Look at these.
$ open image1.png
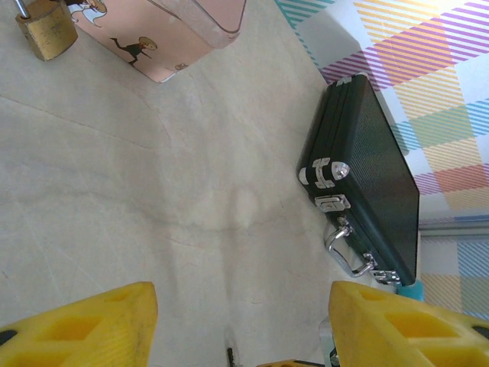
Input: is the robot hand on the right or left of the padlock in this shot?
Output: right
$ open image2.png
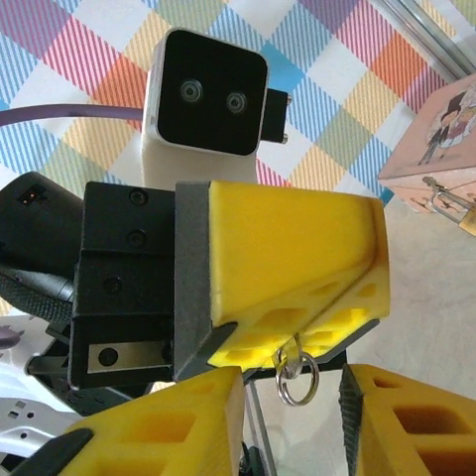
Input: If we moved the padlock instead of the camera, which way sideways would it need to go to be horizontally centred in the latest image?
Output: left
